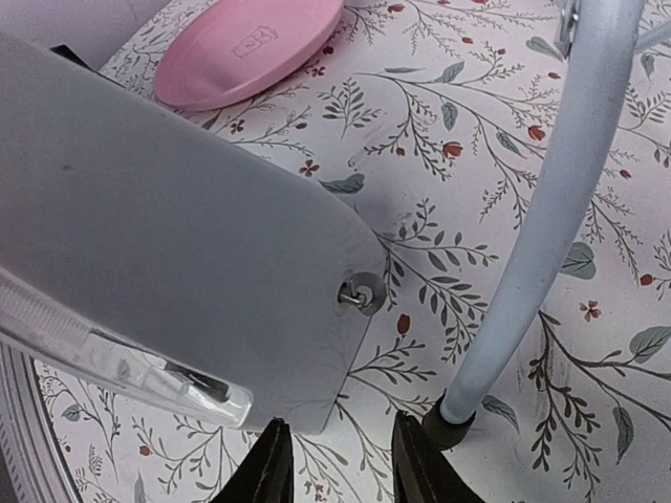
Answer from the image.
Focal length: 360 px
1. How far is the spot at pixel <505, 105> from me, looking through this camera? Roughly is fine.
192 mm.
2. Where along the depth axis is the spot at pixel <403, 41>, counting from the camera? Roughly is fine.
239 mm.
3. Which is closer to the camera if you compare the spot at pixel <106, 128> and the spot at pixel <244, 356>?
The spot at pixel <106, 128>.
